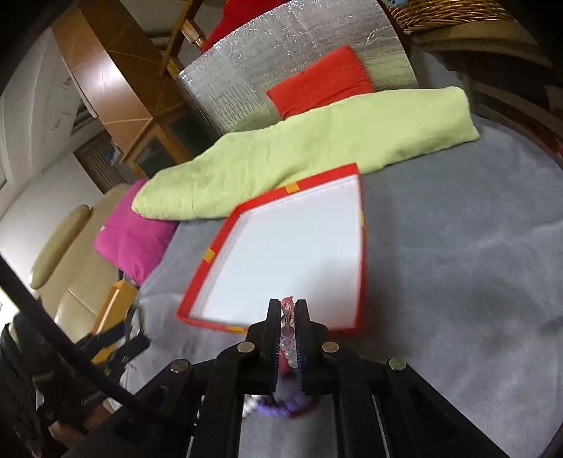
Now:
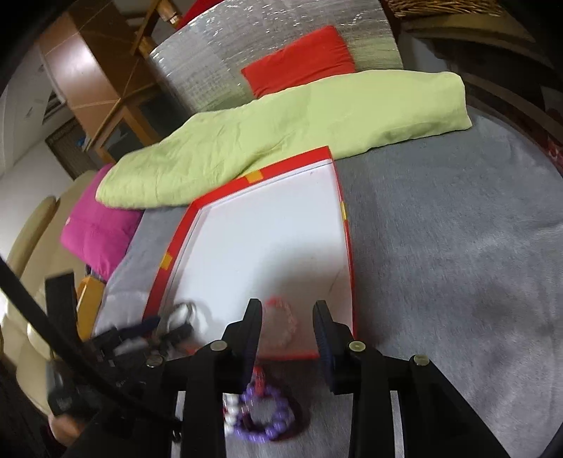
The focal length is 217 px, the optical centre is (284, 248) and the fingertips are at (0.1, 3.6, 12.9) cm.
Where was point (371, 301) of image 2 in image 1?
[381, 294]
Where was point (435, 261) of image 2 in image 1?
[439, 259]
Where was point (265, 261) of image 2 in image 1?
[293, 264]
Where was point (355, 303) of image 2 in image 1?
[362, 298]
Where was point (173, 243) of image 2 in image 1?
[210, 250]
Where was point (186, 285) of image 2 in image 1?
[220, 287]
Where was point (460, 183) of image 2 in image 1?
[464, 191]
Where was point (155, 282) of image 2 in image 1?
[190, 285]
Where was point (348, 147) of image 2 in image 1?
[365, 165]
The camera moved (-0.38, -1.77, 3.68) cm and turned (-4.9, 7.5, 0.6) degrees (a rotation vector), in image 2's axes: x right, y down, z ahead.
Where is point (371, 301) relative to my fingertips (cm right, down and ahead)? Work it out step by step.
Match in image 1: (381, 294)
Lens distortion: small
Corrected for the turn = (381, 294) rotated by (4.9, -7.5, -0.6) degrees = (348, 272)
Shift in y = 272 - 301 = -29 px
Pixels from centre = 272 - 248 = 24 px
Depth = (focal length * move down - pixels from centre * move ahead) / shift = (217 * (-1.77) - 24 * 3.68) / (-29) = (-384.09 - 88.32) / (-29) = -472.41 / (-29) = 16.3 cm
Right of the camera ≈ 7.1 cm
Down from the camera ≈ 4.3 cm
From the fingertips = (right, down, depth) - fingertips = (7.1, 4.3, 16.3) - (0.1, 3.6, 12.9) = (7.0, 0.7, 3.4) cm
Between the fingers? no
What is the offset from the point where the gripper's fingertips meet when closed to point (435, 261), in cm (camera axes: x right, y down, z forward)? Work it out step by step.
Match in image 1: (439, 259)
Lens distortion: too large to triangulate
Depth by eye ≈ 15.7 cm
Right of the camera ≈ 13.2 cm
Down from the camera ≈ 1.2 cm
From the fingertips = (right, down, depth) - fingertips = (13.2, 1.2, 15.7) - (0.1, 3.6, 12.9) = (13.1, -2.4, 2.8) cm
Between the fingers? no
